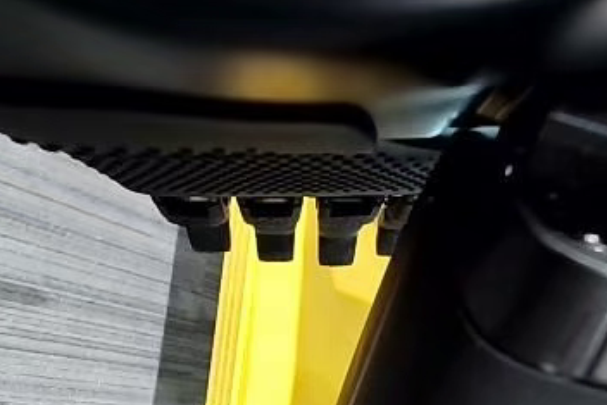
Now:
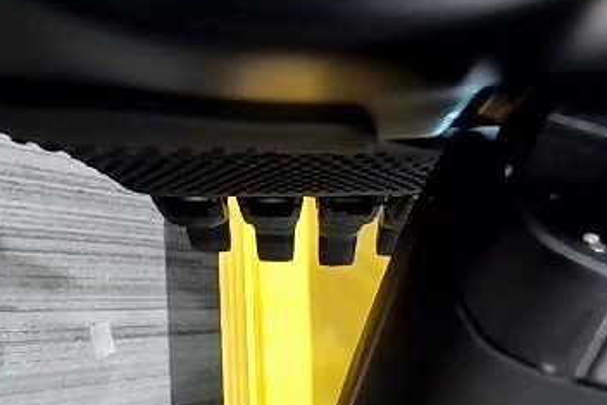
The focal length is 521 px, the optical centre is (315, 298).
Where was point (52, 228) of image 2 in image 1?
[57, 329]
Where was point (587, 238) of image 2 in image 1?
on the gripper
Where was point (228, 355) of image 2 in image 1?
out of view
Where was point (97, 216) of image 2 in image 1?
[101, 321]
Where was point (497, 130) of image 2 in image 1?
on the gripper
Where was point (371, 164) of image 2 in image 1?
on the gripper
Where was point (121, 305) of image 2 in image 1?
out of view
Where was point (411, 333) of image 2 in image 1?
on the gripper
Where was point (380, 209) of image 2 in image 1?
on the gripper
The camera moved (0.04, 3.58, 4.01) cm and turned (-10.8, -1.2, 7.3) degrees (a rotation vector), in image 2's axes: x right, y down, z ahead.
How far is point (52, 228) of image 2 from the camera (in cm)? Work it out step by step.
Same point in image 1: (57, 329)
Lens distortion: small
With the camera's turn undone = (57, 329) rotated by (10.8, 1.2, -7.3) degrees = (70, 263)
Disparity in y = 263 - 228 = 35 px
Pixels from centre = 263 - 298 = -35 px
Depth = (focal length · move down - pixels from centre · move ahead) / disparity = (521 · 3.58 - (-35) · 4.01) / 35 = (1865.18 - (-140.35)) / 35 = 2005.53 / 35 = 57.3 cm
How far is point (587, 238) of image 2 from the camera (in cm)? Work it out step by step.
Same point in image 1: it moves with the camera, so can't triangulate
Depth by eye ≈ 5.6 cm
